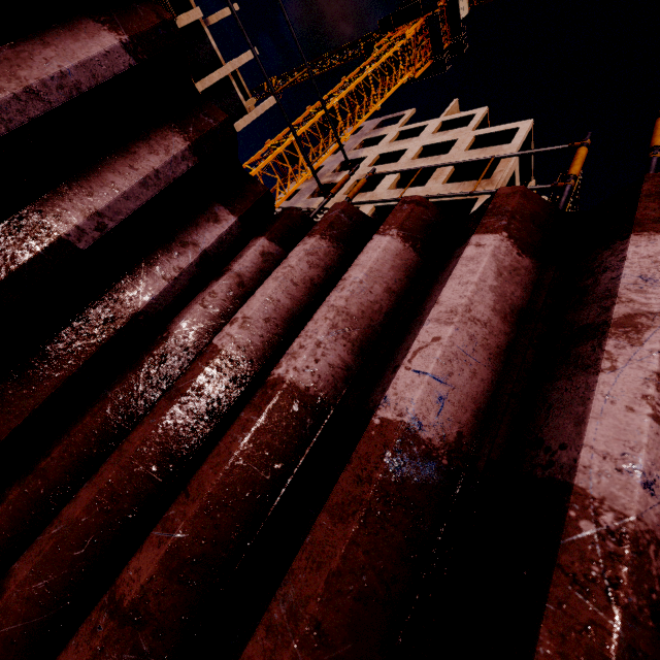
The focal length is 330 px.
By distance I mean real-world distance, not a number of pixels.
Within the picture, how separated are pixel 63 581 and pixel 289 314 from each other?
4.43 ft

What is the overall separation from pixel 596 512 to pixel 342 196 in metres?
27.1

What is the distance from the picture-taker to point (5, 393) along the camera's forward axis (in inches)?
63.3

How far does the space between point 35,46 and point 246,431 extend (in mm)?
1950

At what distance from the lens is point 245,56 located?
30812 millimetres

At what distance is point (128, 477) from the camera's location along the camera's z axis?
1330mm

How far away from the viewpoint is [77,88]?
154 cm

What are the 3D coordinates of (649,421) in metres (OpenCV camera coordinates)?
(0.71, 0.20, 0.73)

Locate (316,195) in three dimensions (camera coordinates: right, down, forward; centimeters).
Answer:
(-125, -1212, 2972)

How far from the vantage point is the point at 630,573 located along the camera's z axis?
598 millimetres

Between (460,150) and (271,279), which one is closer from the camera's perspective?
(271,279)

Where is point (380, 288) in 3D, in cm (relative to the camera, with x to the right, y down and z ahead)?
(23, -19, 152)

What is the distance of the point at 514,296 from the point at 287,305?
1.05 m

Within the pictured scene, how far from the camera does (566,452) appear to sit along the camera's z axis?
77cm

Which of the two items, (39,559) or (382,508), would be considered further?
(39,559)

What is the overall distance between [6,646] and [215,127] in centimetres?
252

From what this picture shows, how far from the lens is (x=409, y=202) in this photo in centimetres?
178

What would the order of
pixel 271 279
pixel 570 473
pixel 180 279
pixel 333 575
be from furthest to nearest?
1. pixel 180 279
2. pixel 271 279
3. pixel 333 575
4. pixel 570 473

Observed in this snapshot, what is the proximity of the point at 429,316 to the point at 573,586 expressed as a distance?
787 mm

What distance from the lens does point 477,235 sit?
1.37m

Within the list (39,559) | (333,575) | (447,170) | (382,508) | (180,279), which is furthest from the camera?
(447,170)

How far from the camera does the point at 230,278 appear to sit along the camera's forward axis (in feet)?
6.91

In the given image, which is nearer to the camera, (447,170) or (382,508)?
(382,508)
